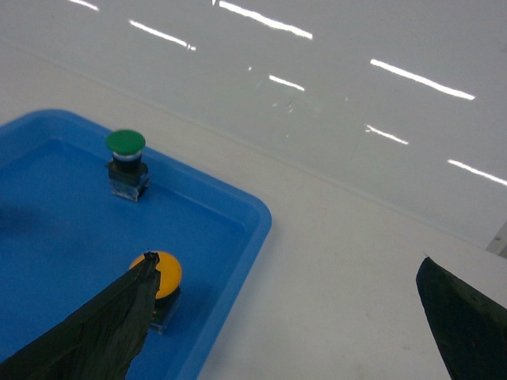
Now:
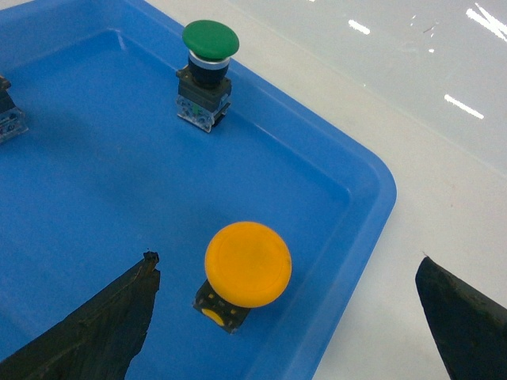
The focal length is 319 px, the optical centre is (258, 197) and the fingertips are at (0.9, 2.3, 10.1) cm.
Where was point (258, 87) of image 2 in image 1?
[169, 164]
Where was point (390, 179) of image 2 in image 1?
[266, 212]
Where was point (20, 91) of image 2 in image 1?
out of view
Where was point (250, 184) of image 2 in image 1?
[170, 232]
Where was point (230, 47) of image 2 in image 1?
[140, 144]
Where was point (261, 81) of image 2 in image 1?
[171, 160]
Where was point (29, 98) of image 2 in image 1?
out of view
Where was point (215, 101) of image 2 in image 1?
[136, 180]
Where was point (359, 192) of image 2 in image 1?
[250, 224]
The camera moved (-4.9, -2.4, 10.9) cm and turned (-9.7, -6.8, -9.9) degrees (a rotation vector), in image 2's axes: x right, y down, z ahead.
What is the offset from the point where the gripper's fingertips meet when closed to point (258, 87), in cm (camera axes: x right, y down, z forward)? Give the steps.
Same point in image 1: (169, 164)
Lens distortion: small
With the camera's turn undone = (169, 164) rotated by (9.7, 6.8, 9.9) degrees = (218, 98)
Parallax in x = 218 - 258 = -40 px
Pixels from centre = 218 - 258 = -40 px
Depth = (focal length * move right - pixels from centre * move ahead) / parallax = (319 * (-4.9) - (-40) * 10.9) / (-40) = (-1563.1 - (-436)) / (-40) = -1127.1 / (-40) = 28.2 cm
Right of the camera = (x - centre x) * depth / focal length = (258 - 258) * 28.2 / 319 = 0.0 cm
Down from the camera = (y - centre y) * depth / focal length = (87 - 197) * 28.2 / 319 = -9.7 cm
Offset = (right, down, depth) - fingertips = (0.0, -9.7, 28.2) - (0.9, 2.3, 10.1) = (-0.9, -12.0, 18.1) cm
If I closed now, would that point be between the fingertips? no
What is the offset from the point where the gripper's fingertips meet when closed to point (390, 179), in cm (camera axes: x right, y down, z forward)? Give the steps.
Same point in image 1: (266, 212)
Lens distortion: small
With the camera's turn undone = (266, 212) rotated by (9.7, 6.8, 9.9) degrees = (306, 162)
Parallax in x = 306 - 390 = -84 px
Pixels from centre = 306 - 258 = 48 px
Depth = (focal length * move right - pixels from centre * move ahead) / parallax = (319 * (-4.9) - 48 * 10.9) / (-84) = (-1563.1 - 523.2) / (-84) = -2086.3 / (-84) = 24.8 cm
Right of the camera = (x - centre x) * depth / focal length = (390 - 258) * 24.8 / 319 = 10.3 cm
Down from the camera = (y - centre y) * depth / focal length = (179 - 197) * 24.8 / 319 = -1.4 cm
Offset = (right, down, depth) - fingertips = (10.3, -1.4, 24.8) - (0.9, 2.3, 10.1) = (9.4, -3.7, 14.7) cm
If I closed now, would that point be between the fingertips? no
